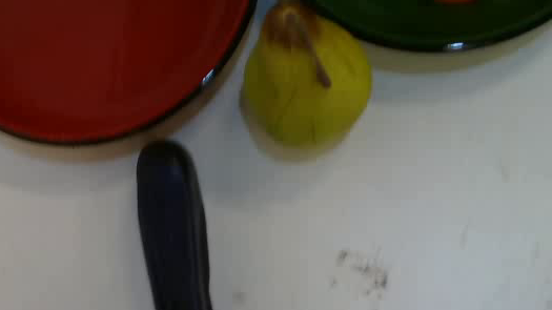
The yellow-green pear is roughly 0.073 m across.
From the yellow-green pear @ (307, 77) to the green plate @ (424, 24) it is 0.108 m.
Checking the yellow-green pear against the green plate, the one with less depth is the yellow-green pear.
